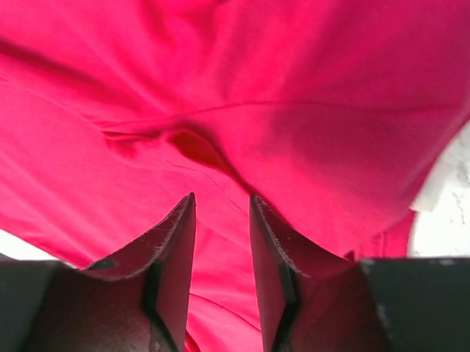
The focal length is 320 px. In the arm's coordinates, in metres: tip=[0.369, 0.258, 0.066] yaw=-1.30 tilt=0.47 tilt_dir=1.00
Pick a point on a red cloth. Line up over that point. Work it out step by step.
Red cloth: pixel (310, 88)
Going straight down, the gripper lands at: (244, 163)
Offset right in the picture ≈ 0.032 m
Offset up in the picture ≈ 0.047 m
Picture right, in the arm's axes = (cos(yaw), sin(yaw)) = (cos(-1.30), sin(-1.30)) = (0.267, -0.964)
Picture up, in the arm's axes = (-sin(yaw), cos(yaw)) = (0.964, 0.267)
Move = offset right × picture right + offset up × picture up = 0.032 × (0.267, -0.964) + 0.047 × (0.964, 0.267) = (0.054, -0.018) m
Goal = tip + move = (0.369, 0.258) + (0.054, -0.018) = (0.423, 0.240) m
Length of the move = √(0.054² + (-0.018)²) = 0.057 m
Lined up before moving (within 0.02 m)? 0.057 ≥ 0.02, so no
